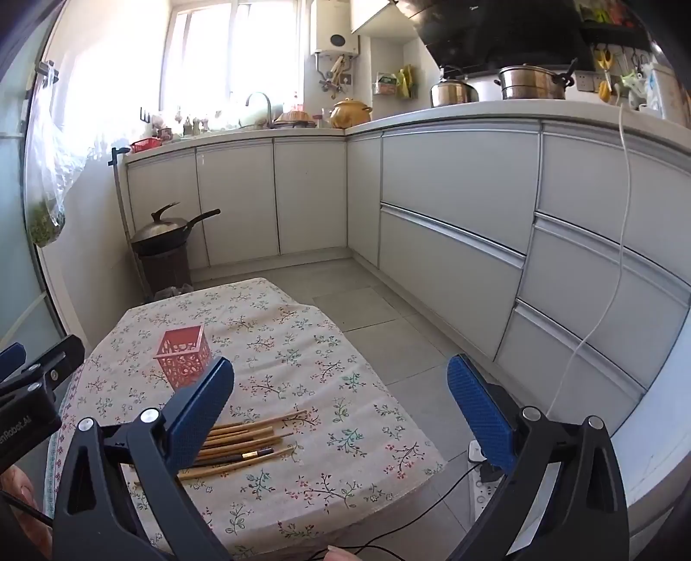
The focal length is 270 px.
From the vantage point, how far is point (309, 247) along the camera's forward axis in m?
1.51

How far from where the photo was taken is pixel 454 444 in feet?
1.72

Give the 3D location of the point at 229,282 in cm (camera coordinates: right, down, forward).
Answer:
(-59.9, -1.8, 134.9)

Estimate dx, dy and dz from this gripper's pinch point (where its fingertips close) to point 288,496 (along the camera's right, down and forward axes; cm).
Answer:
(-6.1, 20.6, 10.1)

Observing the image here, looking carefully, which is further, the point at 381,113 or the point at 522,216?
the point at 381,113

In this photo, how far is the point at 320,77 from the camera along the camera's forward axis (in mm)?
1507

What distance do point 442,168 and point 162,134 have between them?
70.06 inches

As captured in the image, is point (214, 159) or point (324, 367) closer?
point (324, 367)

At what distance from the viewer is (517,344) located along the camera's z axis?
1.859 feet

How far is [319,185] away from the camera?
1.37 m

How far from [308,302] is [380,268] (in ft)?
1.23

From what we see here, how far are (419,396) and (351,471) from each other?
1.553 ft

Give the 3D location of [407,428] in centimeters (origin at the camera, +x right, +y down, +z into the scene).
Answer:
(9.2, 19.8, 32.1)

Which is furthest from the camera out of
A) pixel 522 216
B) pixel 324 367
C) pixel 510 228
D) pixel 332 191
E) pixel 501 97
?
pixel 332 191

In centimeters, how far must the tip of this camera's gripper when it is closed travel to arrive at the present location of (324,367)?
32.8

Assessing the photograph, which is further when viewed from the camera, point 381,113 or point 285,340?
point 381,113

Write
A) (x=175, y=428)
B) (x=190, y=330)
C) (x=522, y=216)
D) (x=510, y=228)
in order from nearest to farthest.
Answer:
(x=175, y=428), (x=190, y=330), (x=522, y=216), (x=510, y=228)

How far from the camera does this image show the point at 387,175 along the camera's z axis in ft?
3.35

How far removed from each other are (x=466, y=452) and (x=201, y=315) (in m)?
0.72

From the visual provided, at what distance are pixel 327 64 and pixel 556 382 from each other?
218.6 centimetres

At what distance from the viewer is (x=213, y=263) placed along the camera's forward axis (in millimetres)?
1334

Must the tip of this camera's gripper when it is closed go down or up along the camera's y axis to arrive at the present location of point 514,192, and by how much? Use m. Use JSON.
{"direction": "up", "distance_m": 0.256}

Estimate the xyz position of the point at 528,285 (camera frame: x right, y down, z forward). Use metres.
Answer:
(0.445, 0.001, 0.518)

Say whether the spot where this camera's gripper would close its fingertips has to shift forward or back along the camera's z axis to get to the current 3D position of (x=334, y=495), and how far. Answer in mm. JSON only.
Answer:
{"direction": "forward", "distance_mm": 103}

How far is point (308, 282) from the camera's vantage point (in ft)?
4.44

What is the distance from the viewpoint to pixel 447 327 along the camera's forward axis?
0.91m

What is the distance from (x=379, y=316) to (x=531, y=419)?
1.01 metres
